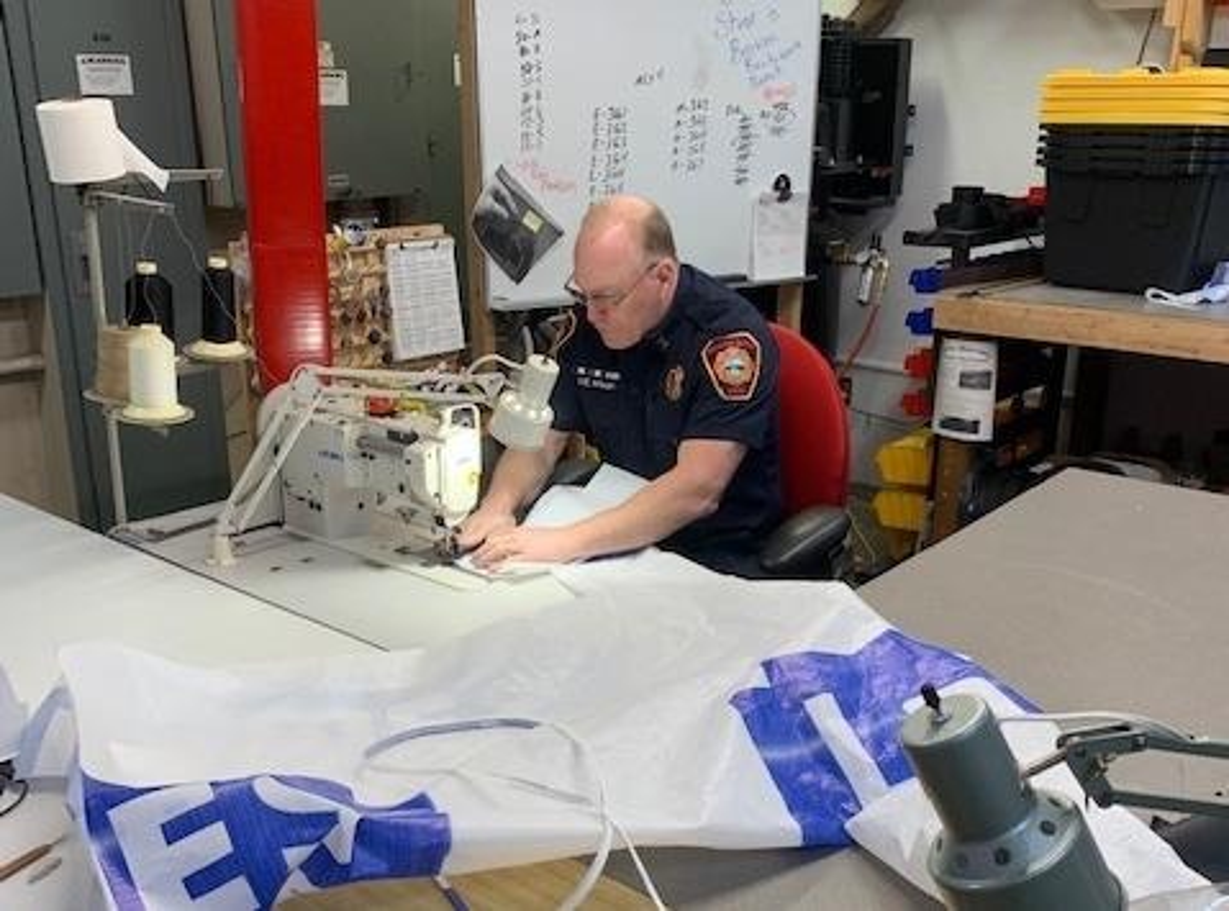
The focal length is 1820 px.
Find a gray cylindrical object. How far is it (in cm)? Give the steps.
Pixel: (966, 768)
Edges: (930, 709), (1001, 830)
Apparent size = sqrt((1001 - 930)^2 + (830 - 709)^2) = 140 px
Real size ≈ 11.5 cm
Distance from the camera = focal length * real size / apparent size = 1820 * 11.5 / 140 = 149.5 cm
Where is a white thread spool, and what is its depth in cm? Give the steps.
Pixel: (152, 378)
Edges: (147, 324), (157, 422)
Apparent size = sqrt((157 - 147)^2 + (422 - 324)^2) = 99 px
Real size ≈ 14.2 cm
Distance from the camera = focal length * real size / apparent size = 1820 * 14.2 / 99 = 261.1 cm
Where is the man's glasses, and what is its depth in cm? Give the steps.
Pixel: (606, 293)
Edges: (573, 301), (660, 263)
Apparent size = sqrt((660 - 573)^2 + (301 - 263)^2) = 95 px
Real size ≈ 16.4 cm
Distance from the camera = focal length * real size / apparent size = 1820 * 16.4 / 95 = 314.2 cm
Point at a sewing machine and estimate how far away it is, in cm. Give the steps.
Pixel: (381, 455)
Edges: (219, 514), (547, 399)
Apparent size = sqrt((547 - 219)^2 + (514 - 399)^2) = 348 px
Real size ≈ 52.3 cm
Distance from the camera = focal length * real size / apparent size = 1820 * 52.3 / 348 = 273.5 cm
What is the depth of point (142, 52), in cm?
388.2
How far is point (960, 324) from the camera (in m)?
3.801
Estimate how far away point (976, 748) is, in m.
1.482
